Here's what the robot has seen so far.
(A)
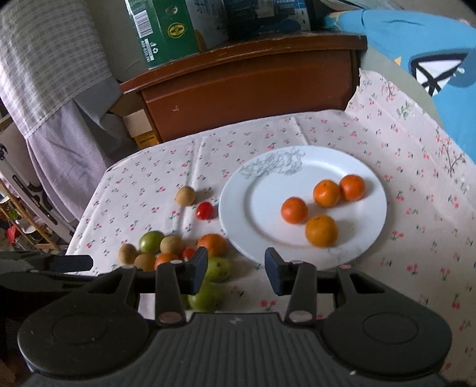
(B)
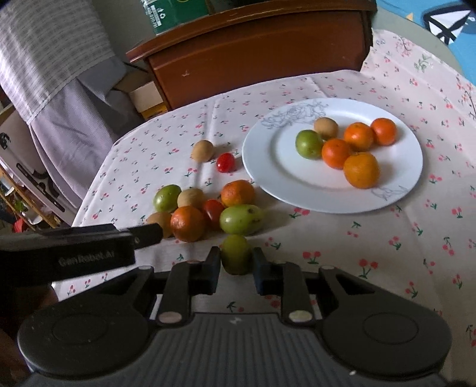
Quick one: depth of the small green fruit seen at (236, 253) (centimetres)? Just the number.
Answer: 13.6
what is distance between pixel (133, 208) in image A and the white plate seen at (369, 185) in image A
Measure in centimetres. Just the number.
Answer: 34.7
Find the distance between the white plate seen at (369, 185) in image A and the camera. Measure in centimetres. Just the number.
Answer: 23.8
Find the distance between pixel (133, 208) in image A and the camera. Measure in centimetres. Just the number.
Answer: 33.5
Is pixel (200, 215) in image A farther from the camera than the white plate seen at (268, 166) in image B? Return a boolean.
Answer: True
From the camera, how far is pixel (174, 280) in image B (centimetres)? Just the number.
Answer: 7.8
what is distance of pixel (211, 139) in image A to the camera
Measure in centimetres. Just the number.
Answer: 41.7
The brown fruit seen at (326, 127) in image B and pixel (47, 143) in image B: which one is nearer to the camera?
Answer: brown fruit seen at (326, 127) in image B
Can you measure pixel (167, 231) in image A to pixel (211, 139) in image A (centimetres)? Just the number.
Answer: 21.3
